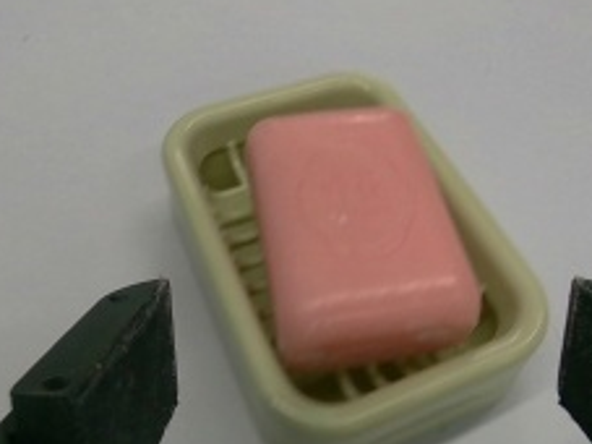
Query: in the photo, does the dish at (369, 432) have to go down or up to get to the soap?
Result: up
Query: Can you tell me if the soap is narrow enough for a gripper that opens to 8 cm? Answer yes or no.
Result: yes
